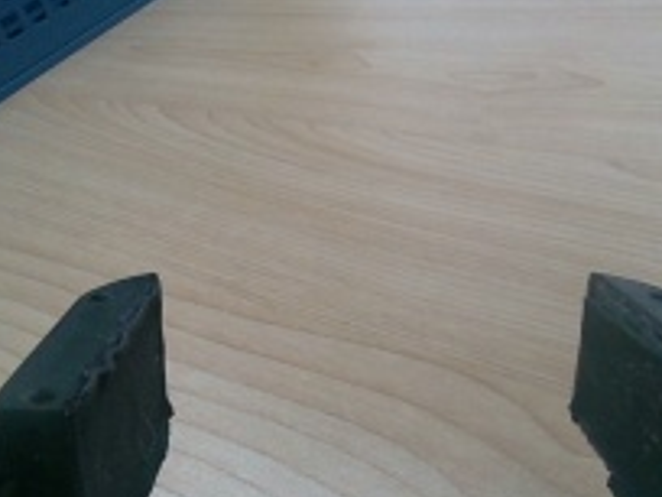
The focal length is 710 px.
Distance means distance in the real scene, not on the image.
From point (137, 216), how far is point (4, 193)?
0.257ft

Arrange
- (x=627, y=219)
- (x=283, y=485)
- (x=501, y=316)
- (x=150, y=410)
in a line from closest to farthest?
(x=150, y=410), (x=283, y=485), (x=501, y=316), (x=627, y=219)

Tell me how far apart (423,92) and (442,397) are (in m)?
0.155

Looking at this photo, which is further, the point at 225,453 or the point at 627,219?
the point at 627,219

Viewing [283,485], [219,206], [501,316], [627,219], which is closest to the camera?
[283,485]

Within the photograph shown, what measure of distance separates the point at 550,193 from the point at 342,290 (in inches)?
2.89

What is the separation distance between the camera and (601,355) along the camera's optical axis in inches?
3.69

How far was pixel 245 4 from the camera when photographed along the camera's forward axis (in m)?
0.415

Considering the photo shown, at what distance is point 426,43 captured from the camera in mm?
325

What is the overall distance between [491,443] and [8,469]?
116mm

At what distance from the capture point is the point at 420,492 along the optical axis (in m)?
0.153

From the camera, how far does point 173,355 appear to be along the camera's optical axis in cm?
20.2

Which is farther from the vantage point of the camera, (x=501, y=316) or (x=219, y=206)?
(x=219, y=206)

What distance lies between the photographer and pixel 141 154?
300 millimetres

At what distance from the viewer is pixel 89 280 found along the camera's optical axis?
0.782ft

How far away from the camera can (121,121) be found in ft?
1.076

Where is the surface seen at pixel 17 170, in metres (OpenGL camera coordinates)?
(-0.140, 0.035, -0.313)

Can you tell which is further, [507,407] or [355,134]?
[355,134]

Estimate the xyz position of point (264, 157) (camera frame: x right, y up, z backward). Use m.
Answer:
(-0.026, 0.035, -0.277)

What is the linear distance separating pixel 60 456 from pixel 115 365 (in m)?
0.013

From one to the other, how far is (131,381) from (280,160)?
195 mm

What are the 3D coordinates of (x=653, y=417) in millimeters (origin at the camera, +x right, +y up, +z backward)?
(38, -20, -83)

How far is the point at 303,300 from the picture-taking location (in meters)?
0.209
